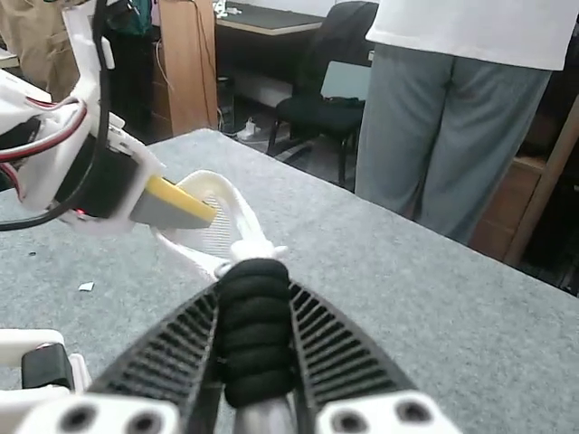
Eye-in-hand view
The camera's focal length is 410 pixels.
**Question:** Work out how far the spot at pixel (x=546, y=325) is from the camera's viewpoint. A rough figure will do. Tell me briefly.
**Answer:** The spot at pixel (x=546, y=325) is at a depth of 48 cm.

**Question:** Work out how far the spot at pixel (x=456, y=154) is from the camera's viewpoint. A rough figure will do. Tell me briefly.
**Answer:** The spot at pixel (x=456, y=154) is at a depth of 88 cm.

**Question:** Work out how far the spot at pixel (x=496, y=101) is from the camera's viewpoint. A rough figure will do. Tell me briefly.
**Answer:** The spot at pixel (x=496, y=101) is at a depth of 79 cm.

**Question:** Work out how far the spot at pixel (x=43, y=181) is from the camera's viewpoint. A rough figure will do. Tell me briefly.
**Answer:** The spot at pixel (x=43, y=181) is at a depth of 19 cm.

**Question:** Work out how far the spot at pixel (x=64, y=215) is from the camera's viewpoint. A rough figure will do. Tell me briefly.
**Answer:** The spot at pixel (x=64, y=215) is at a depth of 20 cm.

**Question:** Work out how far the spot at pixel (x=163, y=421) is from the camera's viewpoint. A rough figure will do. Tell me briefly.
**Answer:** The spot at pixel (x=163, y=421) is at a depth of 7 cm.

